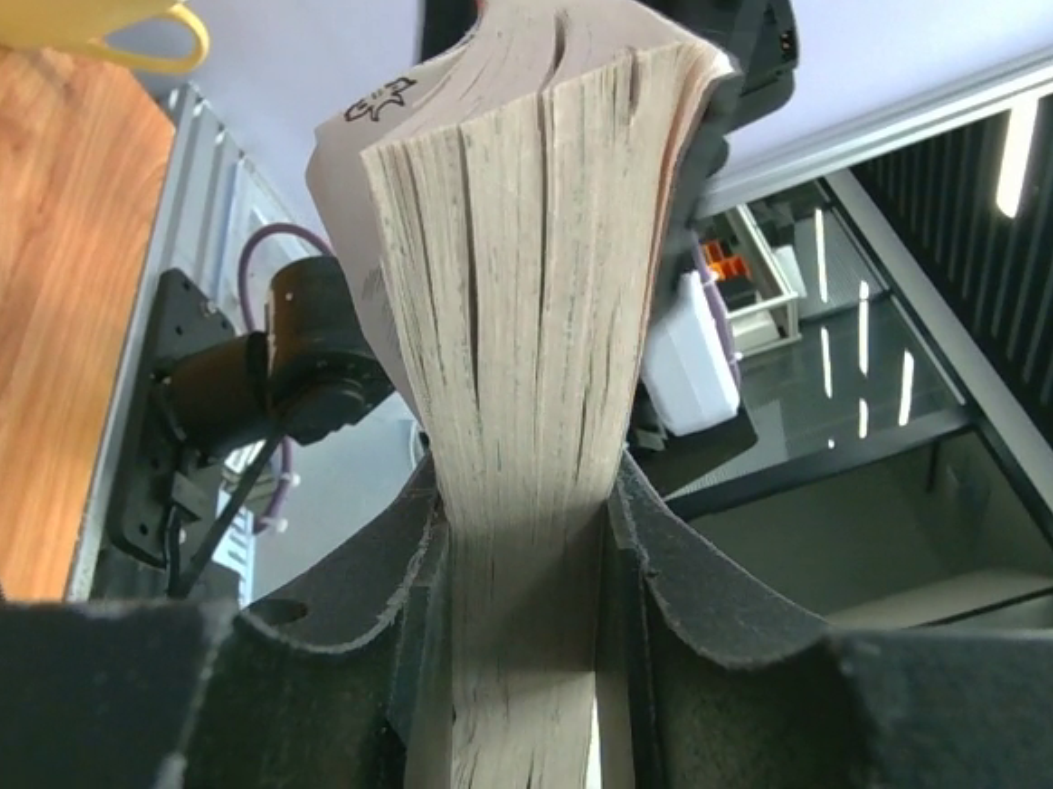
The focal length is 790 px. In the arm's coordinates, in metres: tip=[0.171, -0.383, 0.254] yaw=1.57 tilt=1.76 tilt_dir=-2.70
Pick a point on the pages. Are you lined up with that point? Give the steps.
Pages: at (536, 247)
Where the gripper would land, going straight down: left of the picture
Gap right in the picture ≈ -0.048 m (measured in the arm's xy plane; from this camera angle, the point appears right of the landing spot)
Gap up in the picture ≈ -0.048 m
Picture right, in the arm's axes = (cos(yaw), sin(yaw)) = (cos(1.57), sin(1.57)) = (0.001, 1.000)
Picture up, in the arm's axes = (-sin(yaw), cos(yaw)) = (-1.000, 0.001)
Move = gap right × picture right + gap up × picture up = -0.048 × (0.001, 1.000) + (-0.048) × (-1.000, 0.001) = (0.048, -0.048) m
Goal = tip + move = (0.171, -0.383) + (0.048, -0.048) = (0.219, -0.431) m
Length of the move = √(0.048² + (-0.048)²) = 0.068 m
Lined up (within 0.02 m)? 0.068 ≥ 0.02, so no
